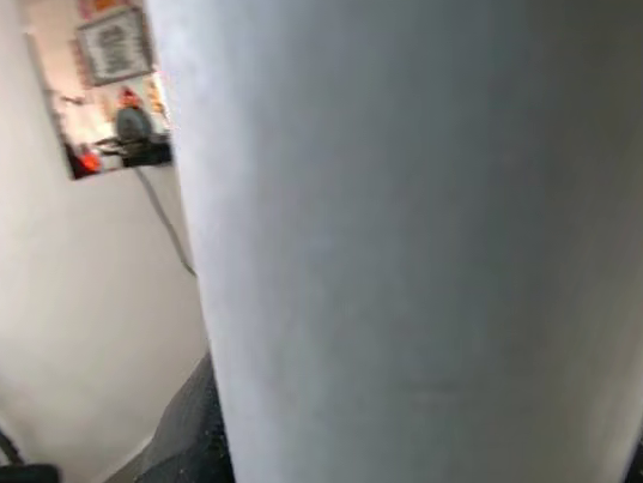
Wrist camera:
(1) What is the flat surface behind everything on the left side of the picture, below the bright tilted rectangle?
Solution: Wall
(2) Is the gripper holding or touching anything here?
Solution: Can't tell, no gripper fingers are visible
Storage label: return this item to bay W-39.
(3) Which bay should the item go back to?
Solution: Bay W-39
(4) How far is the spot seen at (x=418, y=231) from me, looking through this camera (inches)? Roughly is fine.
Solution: 2 inches
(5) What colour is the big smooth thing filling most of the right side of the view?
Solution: It is a pale bluish grey.
